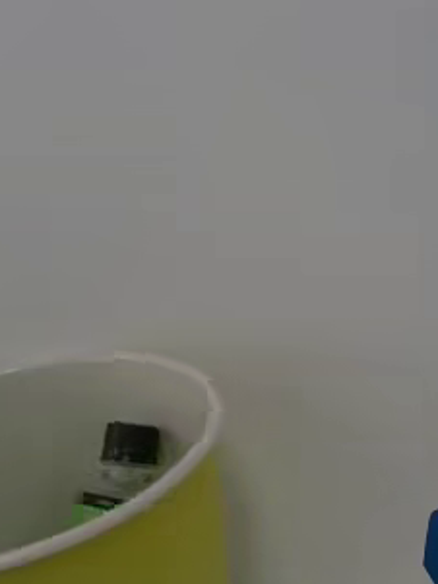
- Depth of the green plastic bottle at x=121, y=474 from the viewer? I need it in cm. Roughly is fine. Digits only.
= 42
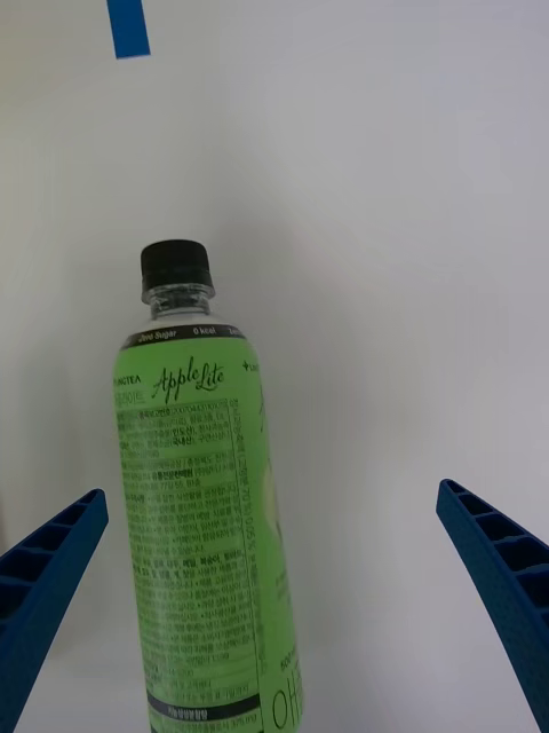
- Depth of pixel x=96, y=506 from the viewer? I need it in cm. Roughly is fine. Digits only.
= 14
